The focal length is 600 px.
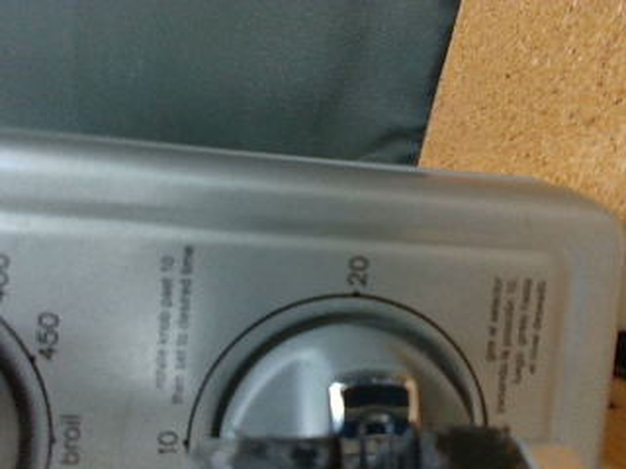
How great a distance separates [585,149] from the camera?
0.211m

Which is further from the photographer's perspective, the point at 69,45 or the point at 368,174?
the point at 69,45

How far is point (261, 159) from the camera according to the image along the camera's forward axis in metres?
0.085

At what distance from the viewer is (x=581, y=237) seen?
0.293ft

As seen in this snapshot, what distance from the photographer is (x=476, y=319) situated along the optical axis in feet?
0.286

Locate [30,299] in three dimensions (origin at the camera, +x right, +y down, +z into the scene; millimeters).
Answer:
(-38, 9, 78)

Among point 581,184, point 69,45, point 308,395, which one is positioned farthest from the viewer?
point 69,45

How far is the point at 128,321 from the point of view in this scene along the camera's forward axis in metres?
0.080

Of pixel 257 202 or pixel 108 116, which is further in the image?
pixel 108 116

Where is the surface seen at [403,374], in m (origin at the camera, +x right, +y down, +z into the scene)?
(0.010, 0.018, 0.076)

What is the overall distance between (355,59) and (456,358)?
278 mm

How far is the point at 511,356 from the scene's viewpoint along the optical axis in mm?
89

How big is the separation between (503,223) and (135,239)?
2.02 inches

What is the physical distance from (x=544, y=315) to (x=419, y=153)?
28.2 centimetres

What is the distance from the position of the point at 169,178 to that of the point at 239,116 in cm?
27.7

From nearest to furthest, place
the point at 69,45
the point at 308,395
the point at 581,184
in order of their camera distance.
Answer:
the point at 308,395, the point at 581,184, the point at 69,45

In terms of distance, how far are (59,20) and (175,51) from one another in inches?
2.41

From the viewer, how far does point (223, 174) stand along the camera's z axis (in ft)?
0.264

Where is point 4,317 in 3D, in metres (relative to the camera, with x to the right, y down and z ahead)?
(-0.041, 0.011, 0.078)

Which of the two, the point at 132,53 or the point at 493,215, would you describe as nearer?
the point at 493,215

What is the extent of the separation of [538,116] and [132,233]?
20.1 centimetres

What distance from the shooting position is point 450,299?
0.283 ft

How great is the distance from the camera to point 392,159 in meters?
0.367
